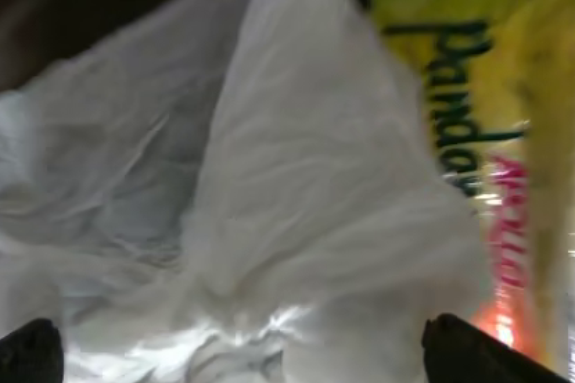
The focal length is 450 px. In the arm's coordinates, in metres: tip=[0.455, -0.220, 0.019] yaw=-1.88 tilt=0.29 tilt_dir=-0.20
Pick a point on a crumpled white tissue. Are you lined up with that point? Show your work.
Crumpled white tissue: pixel (209, 236)
Going straight down, the gripper lands at: (234, 340)
Gap right in the image: about -0.006 m
Gap up in the image: about 0.022 m
Image right, in the arm's axes = (cos(yaw), sin(yaw)) = (cos(-1.88), sin(-1.88)) = (-0.304, -0.953)
Image up, in the arm's axes = (-sin(yaw), cos(yaw)) = (0.953, -0.304)
Move = gap right * image right + gap up * image up = -0.006 * (-0.304, -0.953) + 0.022 * (0.953, -0.304) = (0.023, -0.001) m
New position = tip + move = (0.455, -0.220) + (0.023, -0.001) = (0.478, -0.221) m
Distance to move = sqrt(0.023^2 + (-0.001)^2) = 0.023 m
Lined up (within 0.02 m)? 0.023 >= 0.02, so no
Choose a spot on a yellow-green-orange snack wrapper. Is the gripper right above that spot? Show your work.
Yellow-green-orange snack wrapper: pixel (499, 113)
Going straight down, the gripper lands at: (234, 340)
Gap right in the image: about 0.056 m
Gap up in the image: about 0.048 m
Image right, in the arm's axes = (cos(yaw), sin(yaw)) = (cos(-1.88), sin(-1.88)) = (-0.304, -0.953)
Image up, in the arm's axes = (-sin(yaw), cos(yaw)) = (0.953, -0.304)
Move = gap right * image right + gap up * image up = 0.056 * (-0.304, -0.953) + 0.048 * (0.953, -0.304) = (0.029, -0.068) m
New position = tip + move = (0.455, -0.220) + (0.029, -0.068) = (0.484, -0.288) m
Distance to move = sqrt(0.029^2 + (-0.068)^2) = 0.074 m
Lined up (within 0.02 m)? 0.074 >= 0.02, so no
